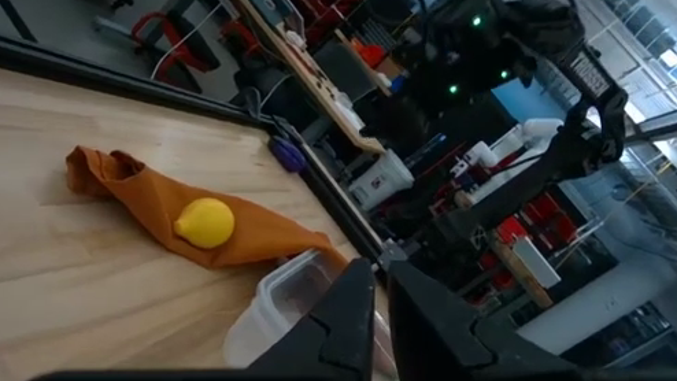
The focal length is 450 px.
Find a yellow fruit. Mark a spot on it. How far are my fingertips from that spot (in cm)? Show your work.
Where the fingertips would meet: at (381, 286), depth ≈ 11.0 cm
Yellow fruit: at (204, 224), depth ≈ 37.6 cm
Forward = object depth - fingertip depth = 37.6 - 11.0 = 26.6 cm
Right of the fingertips ≈ -12.5 cm
Down from the fingertips ≈ -0.6 cm
Distance = √(forward² + right² + down²) = √(26.6² + (-12.5)² + (-0.6)²) = 29.4 cm
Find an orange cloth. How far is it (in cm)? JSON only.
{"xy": [104, 176], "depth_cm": 31.6}
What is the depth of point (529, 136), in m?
2.445
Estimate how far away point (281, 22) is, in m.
2.408
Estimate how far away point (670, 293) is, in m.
4.359
